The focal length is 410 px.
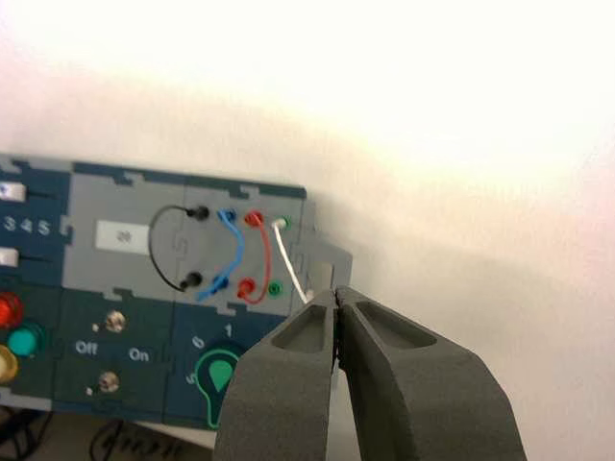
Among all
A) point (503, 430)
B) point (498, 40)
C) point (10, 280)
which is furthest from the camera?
point (498, 40)

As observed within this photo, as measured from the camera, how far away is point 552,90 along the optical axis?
0.421m

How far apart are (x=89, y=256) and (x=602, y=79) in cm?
53.1

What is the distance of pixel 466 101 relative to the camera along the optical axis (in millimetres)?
424

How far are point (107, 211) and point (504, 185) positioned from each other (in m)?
0.387

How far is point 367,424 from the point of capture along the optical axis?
0.106 m

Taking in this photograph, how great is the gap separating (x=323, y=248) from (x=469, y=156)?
0.200 metres

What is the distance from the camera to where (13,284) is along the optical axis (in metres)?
0.352

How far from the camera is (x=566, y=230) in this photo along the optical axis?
16.73 inches

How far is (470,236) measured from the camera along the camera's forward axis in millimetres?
426

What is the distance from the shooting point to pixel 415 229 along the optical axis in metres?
0.425

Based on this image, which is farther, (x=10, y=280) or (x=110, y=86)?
(x=110, y=86)

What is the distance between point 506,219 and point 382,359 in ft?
1.301

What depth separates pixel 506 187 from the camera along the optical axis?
425 mm

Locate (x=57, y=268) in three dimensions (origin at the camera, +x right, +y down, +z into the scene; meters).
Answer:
(-0.214, 0.033, 0.351)

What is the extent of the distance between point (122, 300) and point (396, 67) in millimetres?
349

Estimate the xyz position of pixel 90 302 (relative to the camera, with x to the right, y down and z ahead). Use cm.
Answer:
(-18.6, 6.2, 35.2)

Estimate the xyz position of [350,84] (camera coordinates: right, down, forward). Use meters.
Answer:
(0.045, -0.154, 0.427)

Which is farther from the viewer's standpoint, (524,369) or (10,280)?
(524,369)

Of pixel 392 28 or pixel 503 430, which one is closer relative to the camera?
pixel 503 430

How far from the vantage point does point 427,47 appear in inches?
16.65

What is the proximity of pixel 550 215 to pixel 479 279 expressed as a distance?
0.101 metres

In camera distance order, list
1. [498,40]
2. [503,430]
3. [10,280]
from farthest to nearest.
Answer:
1. [498,40]
2. [10,280]
3. [503,430]
